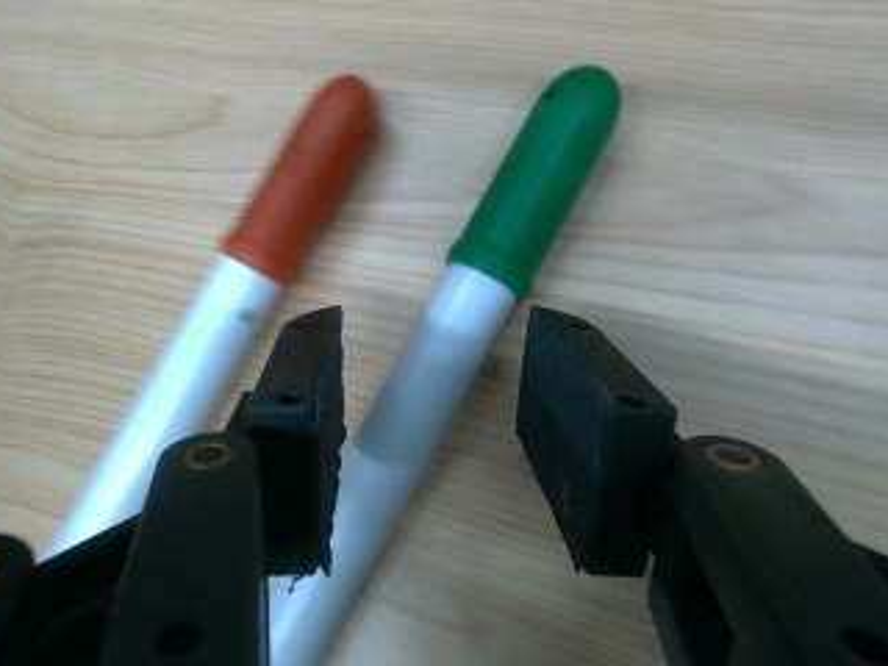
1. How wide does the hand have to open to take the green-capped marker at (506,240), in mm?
15 millimeters
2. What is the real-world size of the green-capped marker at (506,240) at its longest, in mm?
46 millimeters
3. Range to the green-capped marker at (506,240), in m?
0.112 meters
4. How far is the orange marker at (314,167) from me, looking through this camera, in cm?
12.4 centimeters
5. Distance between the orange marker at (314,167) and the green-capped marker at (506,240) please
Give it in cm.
4.2 centimeters
